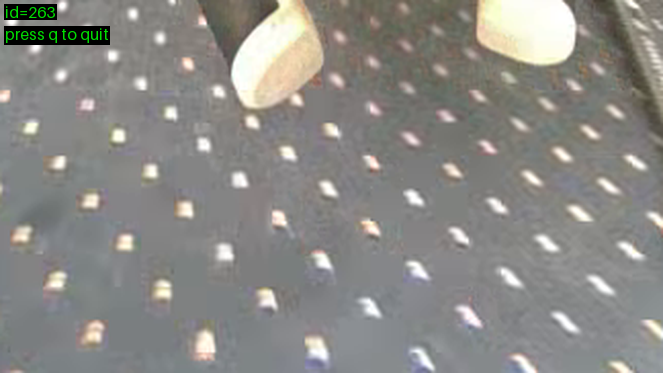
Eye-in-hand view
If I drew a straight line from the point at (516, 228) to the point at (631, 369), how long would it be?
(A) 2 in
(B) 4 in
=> (A) 2 in
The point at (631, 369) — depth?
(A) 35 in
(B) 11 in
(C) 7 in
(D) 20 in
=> (C) 7 in
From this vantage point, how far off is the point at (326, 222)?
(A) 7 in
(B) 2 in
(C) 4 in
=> (A) 7 in
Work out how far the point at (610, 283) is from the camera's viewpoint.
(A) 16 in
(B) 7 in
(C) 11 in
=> (B) 7 in
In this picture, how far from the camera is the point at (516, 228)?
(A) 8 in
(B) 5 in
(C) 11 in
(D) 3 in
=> (A) 8 in
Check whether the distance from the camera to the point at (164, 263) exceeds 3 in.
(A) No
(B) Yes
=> (B) Yes
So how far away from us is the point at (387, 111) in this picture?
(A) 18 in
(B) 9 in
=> (B) 9 in
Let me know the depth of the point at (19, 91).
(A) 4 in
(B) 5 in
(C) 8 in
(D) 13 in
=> (C) 8 in
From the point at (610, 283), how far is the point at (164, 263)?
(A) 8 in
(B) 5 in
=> (B) 5 in
